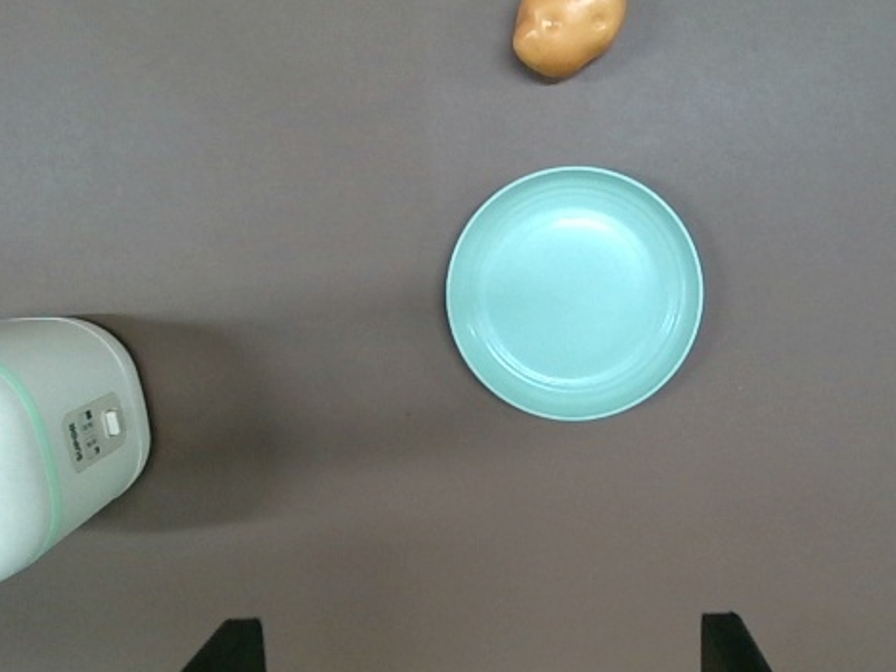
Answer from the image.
Which item is narrower across in real life, the pale green plate at 571,290 or the potato at 571,14?
=> the potato
Looking at the picture, is the potato at 571,14 down or up from the pale green plate at 571,290? Just say which.
=> up
which way should the cooker at 12,448 move sideways to be horizontally centered in the image? one word please.
=> right
What horizontal direction, left or right, takes the pale green plate at 571,290 to the cooker at 12,448 in this picture?
=> left
Direction in the image for moving the pale green plate at 571,290 to the cooker at 12,448? Answer up or down.
=> down
Which way across the photo must the cooker at 12,448 be dragged so that it reaches the potato at 571,14? Answer right or left.
=> right
